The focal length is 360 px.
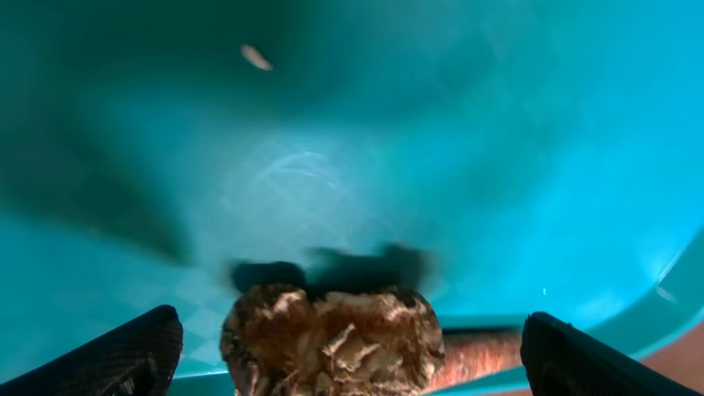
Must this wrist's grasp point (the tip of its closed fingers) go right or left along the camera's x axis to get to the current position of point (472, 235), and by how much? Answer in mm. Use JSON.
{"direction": "right", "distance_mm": 41}

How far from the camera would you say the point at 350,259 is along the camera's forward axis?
11.7 cm

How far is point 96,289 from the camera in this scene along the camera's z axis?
0.11 meters

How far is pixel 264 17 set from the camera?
0.07m

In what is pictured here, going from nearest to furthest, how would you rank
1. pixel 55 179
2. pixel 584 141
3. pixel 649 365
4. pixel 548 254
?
pixel 55 179 → pixel 584 141 → pixel 548 254 → pixel 649 365

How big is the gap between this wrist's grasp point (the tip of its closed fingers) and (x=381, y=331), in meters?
0.02

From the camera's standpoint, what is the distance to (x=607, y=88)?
9.8 centimetres

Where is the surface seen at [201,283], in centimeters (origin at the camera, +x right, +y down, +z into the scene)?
(-4.8, 2.6, 11.2)

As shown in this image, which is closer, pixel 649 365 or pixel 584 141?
pixel 584 141

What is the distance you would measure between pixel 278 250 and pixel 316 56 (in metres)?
0.06

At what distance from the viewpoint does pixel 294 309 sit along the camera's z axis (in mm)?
111

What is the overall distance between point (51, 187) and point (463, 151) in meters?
0.11

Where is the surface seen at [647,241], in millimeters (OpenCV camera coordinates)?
(115, 16, 138)

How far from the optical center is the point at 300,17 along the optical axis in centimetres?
7.6

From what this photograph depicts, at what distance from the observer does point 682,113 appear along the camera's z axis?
0.351ft

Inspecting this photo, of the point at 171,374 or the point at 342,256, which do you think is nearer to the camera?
the point at 171,374

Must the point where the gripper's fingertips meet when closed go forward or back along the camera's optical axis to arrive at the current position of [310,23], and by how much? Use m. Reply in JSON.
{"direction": "back", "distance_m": 0.019}

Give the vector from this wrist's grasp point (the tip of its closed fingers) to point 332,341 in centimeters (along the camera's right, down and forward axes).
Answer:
(-0.5, 0.8, 1.0)

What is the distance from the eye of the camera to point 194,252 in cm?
10.5

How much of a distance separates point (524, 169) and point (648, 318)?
0.12 metres

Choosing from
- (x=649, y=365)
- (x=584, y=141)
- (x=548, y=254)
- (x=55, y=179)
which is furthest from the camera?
(x=649, y=365)

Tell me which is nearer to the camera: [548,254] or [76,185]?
[76,185]

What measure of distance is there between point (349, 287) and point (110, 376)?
0.236 ft

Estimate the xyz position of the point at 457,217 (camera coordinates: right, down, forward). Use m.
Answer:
(0.033, 0.006, 0.115)

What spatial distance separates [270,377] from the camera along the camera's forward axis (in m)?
0.10

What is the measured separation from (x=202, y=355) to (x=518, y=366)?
0.13 meters

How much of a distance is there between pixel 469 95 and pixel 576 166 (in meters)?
0.05
